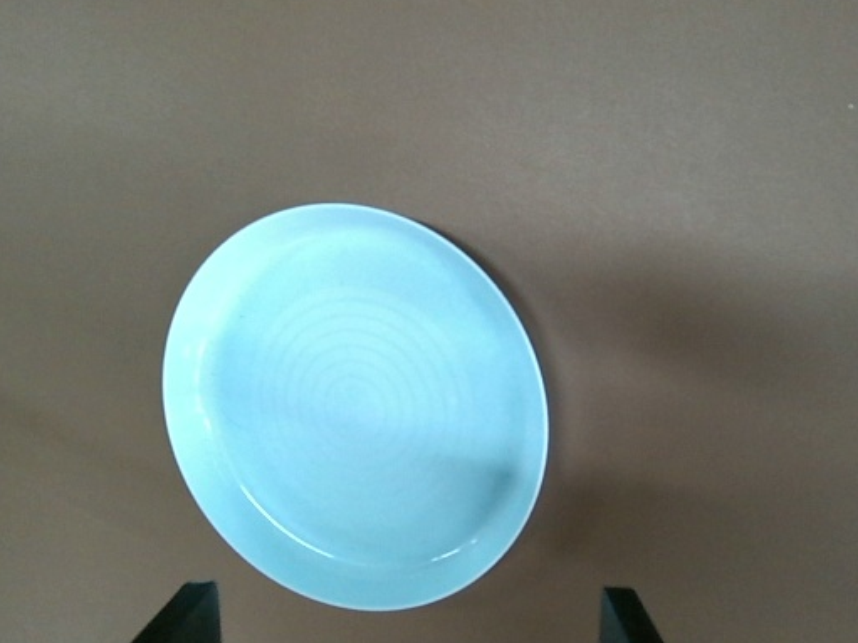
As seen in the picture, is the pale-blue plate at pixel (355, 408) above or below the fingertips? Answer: above
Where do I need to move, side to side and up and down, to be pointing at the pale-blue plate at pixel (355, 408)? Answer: left: 0.036 m / up: 0.025 m
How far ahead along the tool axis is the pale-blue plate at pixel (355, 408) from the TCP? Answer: 0.140 m
